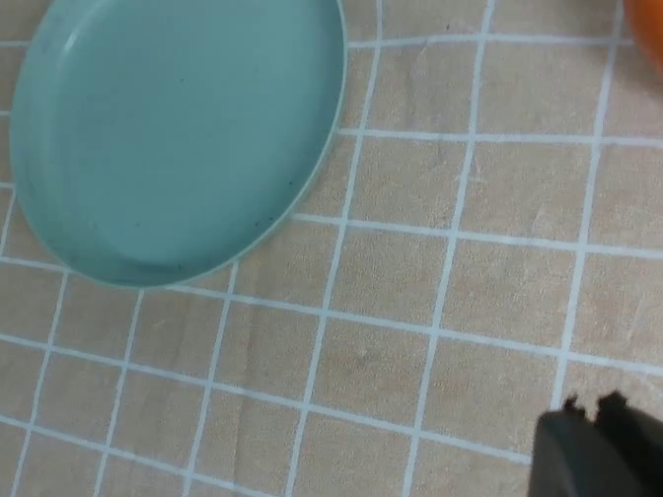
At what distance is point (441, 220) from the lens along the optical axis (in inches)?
14.47

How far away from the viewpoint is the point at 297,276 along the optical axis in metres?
0.388

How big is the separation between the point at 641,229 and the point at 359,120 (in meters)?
0.124

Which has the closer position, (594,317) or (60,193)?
(594,317)

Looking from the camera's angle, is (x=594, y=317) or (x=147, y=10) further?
(x=147, y=10)

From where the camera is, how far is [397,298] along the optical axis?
367 millimetres

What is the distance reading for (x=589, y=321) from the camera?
0.335m

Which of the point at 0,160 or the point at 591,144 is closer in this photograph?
the point at 591,144

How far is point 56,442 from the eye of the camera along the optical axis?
1.384ft

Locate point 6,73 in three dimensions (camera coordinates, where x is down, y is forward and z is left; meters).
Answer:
(-0.099, 0.491, 0.183)

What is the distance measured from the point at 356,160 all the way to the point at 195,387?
123mm

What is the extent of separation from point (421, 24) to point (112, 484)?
0.810 feet

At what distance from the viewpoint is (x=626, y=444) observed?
0.335 feet

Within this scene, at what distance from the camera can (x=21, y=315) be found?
1.475 feet

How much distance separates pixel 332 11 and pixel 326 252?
0.346 ft

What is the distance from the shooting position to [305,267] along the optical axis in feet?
1.271

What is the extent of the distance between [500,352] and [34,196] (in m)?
0.243

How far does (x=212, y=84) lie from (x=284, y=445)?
0.560 ft

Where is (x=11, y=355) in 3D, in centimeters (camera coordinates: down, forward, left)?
(5.5, 44.6, 16.4)

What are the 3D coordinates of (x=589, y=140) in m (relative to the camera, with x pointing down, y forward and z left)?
(-0.040, 0.347, -0.095)

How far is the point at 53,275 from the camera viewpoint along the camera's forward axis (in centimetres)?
44.6
